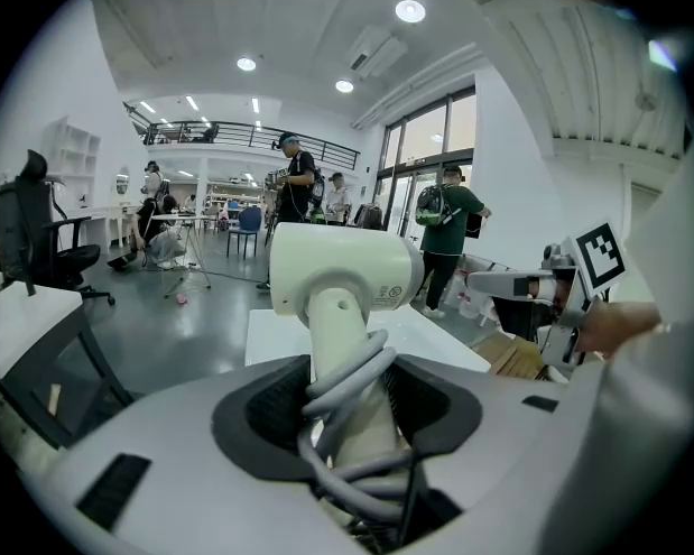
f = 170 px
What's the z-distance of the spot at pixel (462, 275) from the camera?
around 1.91m
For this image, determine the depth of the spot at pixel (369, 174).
around 4.86m
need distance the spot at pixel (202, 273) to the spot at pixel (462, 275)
around 3.07m
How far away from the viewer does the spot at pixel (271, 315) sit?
around 0.44m
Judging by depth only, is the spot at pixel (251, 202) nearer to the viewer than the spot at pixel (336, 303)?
no
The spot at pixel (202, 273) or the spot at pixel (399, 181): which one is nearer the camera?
the spot at pixel (202, 273)
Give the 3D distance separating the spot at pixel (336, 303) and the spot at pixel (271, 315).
around 0.41m
